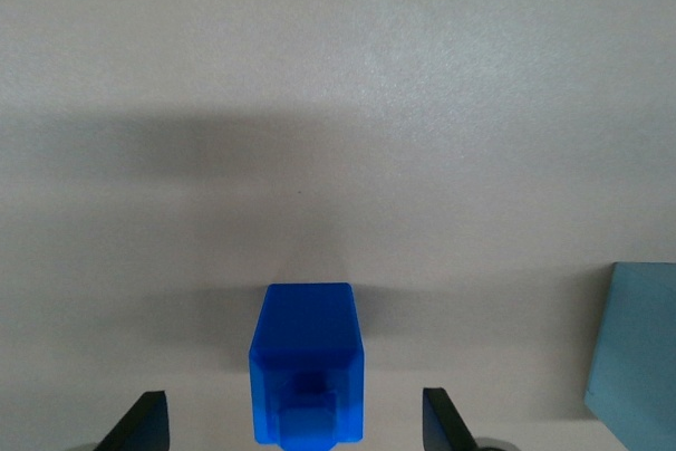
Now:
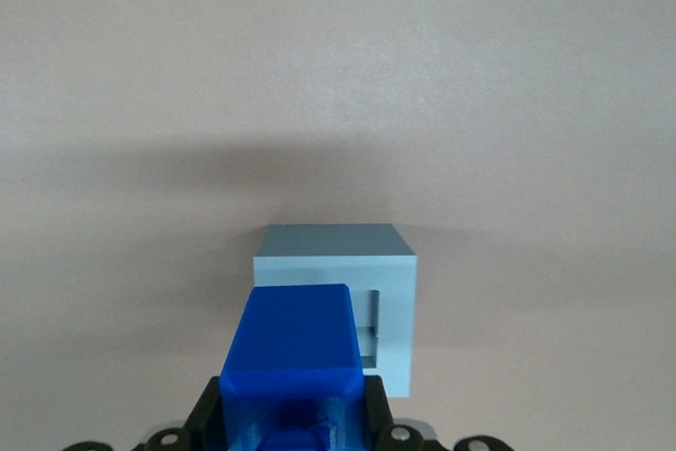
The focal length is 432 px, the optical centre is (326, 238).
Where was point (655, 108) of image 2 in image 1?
out of view
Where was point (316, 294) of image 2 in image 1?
moved
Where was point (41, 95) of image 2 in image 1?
[351, 78]
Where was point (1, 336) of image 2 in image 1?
[236, 393]
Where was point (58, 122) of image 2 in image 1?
[367, 116]
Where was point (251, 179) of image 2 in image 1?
[609, 203]
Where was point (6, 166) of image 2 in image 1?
[283, 175]
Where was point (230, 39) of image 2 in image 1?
[629, 10]
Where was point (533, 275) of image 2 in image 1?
out of view
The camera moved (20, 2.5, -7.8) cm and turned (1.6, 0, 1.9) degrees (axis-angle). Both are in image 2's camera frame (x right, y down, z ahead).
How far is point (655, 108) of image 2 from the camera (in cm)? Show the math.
Same point in image 1: out of view, so can't triangulate
Estimated depth ≈ 29.6 cm
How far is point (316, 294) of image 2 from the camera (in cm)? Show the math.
Same point in image 1: it moved, so can't triangulate
Estimated depth ≈ 18.9 cm
